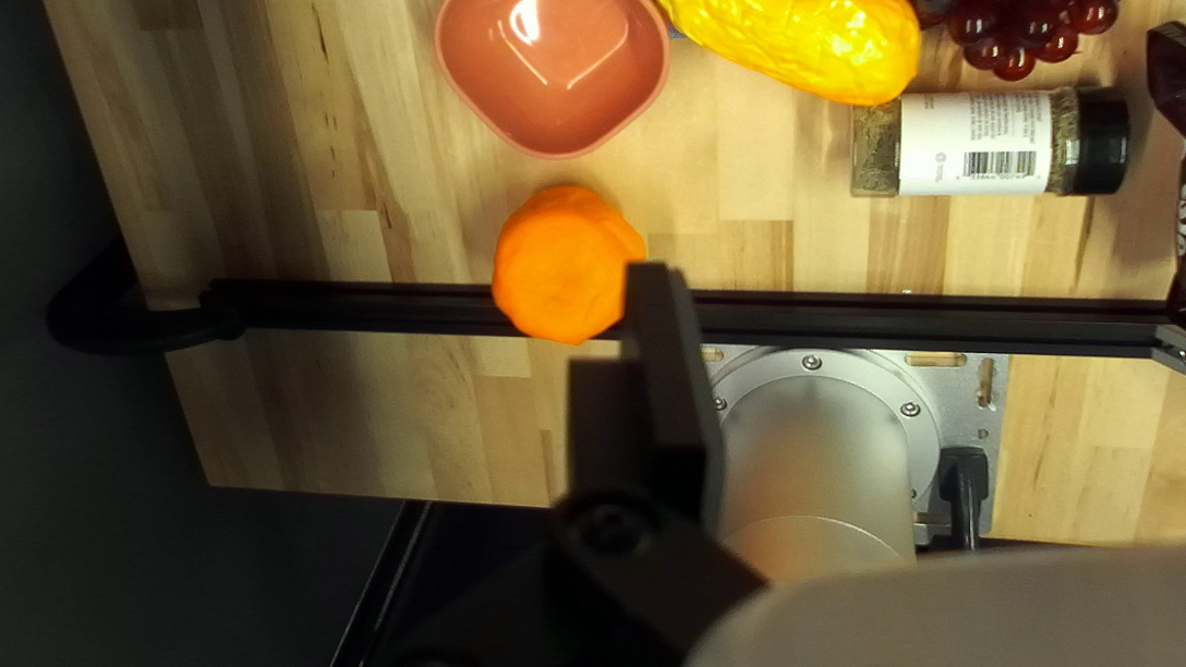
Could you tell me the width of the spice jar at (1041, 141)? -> I'd put it at 41 mm.
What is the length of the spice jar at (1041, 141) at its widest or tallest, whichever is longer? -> I make the spice jar at (1041, 141) about 105 mm.
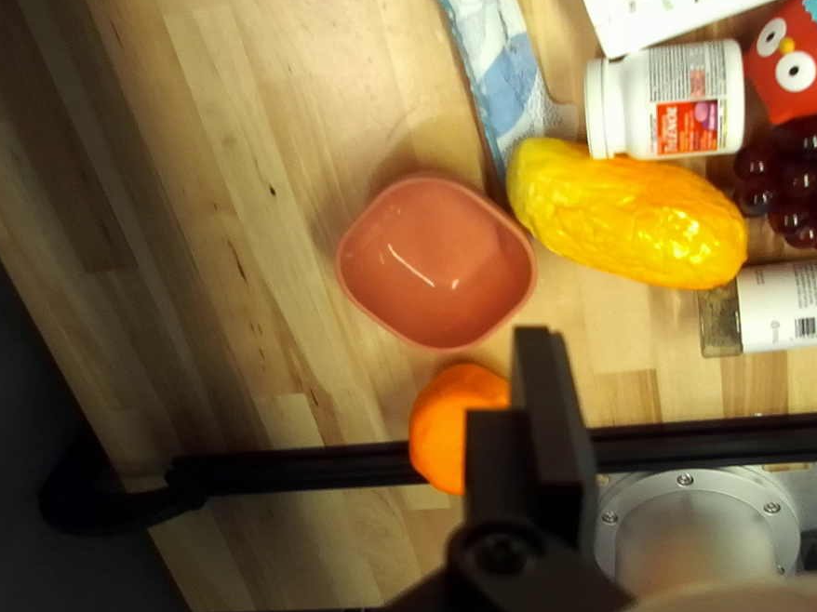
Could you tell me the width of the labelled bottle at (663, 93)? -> I'd put it at 48 mm.
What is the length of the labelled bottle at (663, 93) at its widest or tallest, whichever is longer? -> I make the labelled bottle at (663, 93) about 68 mm.
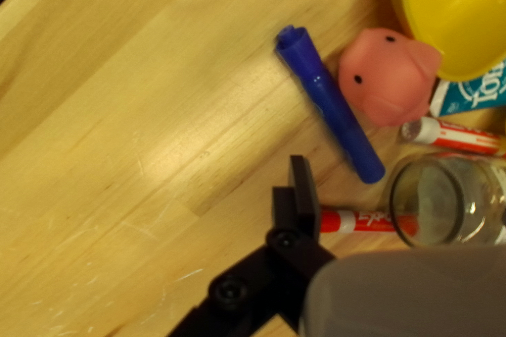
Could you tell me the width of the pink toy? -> I'd put it at 43 mm.
